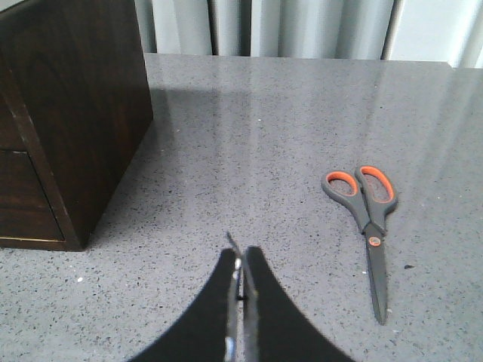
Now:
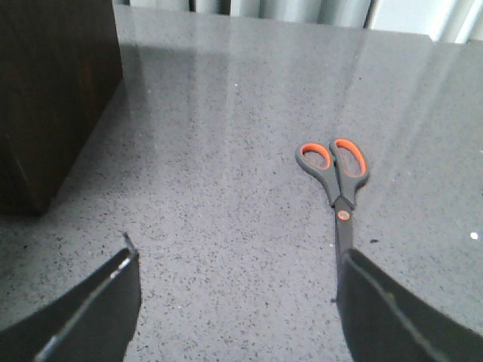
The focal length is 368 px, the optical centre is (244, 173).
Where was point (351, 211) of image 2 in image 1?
[382, 237]
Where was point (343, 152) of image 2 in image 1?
[369, 179]
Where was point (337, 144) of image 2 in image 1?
[363, 171]
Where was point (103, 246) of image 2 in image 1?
[139, 278]
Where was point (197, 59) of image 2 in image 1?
[221, 98]
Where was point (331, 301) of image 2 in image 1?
[368, 329]
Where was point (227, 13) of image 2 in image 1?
[248, 55]
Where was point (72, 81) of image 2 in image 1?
[109, 123]
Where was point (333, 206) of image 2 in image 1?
[363, 232]
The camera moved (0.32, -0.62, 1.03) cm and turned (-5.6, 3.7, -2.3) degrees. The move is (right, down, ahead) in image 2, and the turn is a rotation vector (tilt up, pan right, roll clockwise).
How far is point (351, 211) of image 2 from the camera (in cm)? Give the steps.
Match in image 1: (382, 237)
Lens distortion: small
Corrected for the turn = (382, 237) rotated by (5.6, -3.7, 2.3) degrees = (352, 204)
Shift in y = 204 - 211 = -7 px, too small to triangulate
Depth ~ 36.1 cm
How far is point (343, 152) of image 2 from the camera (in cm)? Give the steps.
Match in image 1: (369, 179)
Lens distortion: small
Corrected for the turn = (369, 179) rotated by (5.6, -3.7, 2.3) degrees = (344, 148)
Shift in y = 148 - 152 = -4 px, too small to triangulate
Depth ~ 43.5 cm
